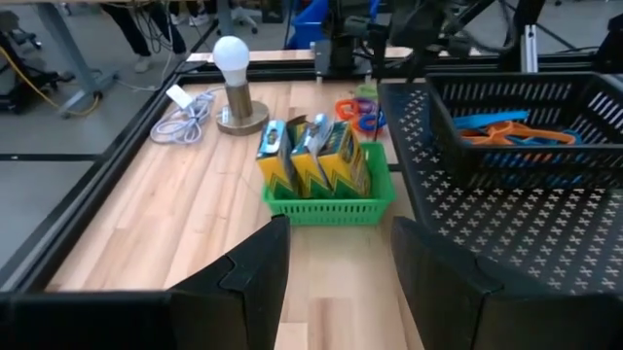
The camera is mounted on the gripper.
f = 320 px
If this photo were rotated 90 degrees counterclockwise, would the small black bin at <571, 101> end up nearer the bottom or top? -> top
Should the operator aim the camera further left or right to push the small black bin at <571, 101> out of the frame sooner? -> left
